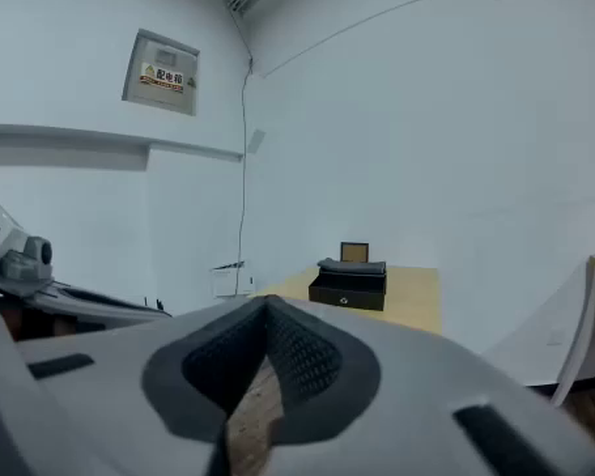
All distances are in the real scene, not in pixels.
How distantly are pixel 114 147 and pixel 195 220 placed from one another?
0.64 meters

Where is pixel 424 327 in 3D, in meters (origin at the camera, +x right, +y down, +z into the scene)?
(0.321, 0.233, 0.462)

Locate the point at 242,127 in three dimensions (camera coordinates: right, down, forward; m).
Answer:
(-0.392, -0.810, 1.262)

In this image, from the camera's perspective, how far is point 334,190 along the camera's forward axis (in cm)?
109.6

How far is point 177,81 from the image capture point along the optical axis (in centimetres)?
85.8

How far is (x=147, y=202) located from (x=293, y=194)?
0.89 meters

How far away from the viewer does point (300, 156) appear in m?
1.18

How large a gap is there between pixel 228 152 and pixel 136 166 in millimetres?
609

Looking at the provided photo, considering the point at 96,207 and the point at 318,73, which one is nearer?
the point at 96,207

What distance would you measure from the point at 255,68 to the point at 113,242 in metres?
1.65

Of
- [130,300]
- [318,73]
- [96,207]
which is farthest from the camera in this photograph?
[318,73]

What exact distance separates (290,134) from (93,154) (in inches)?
46.95

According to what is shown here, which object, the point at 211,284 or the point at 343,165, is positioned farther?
the point at 211,284

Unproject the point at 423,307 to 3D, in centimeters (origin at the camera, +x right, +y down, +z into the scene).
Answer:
(37.6, 21.7, 55.7)

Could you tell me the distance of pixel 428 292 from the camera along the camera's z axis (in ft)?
2.15

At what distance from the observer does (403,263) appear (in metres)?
0.95

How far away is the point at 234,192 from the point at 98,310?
135.2 centimetres

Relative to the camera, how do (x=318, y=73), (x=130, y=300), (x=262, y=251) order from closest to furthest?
(x=130, y=300) → (x=318, y=73) → (x=262, y=251)

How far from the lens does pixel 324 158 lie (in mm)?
1092

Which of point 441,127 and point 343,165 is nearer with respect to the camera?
point 441,127

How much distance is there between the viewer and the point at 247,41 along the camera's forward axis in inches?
47.41

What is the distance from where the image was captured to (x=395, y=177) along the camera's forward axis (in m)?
0.90

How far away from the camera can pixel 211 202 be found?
1.19 m
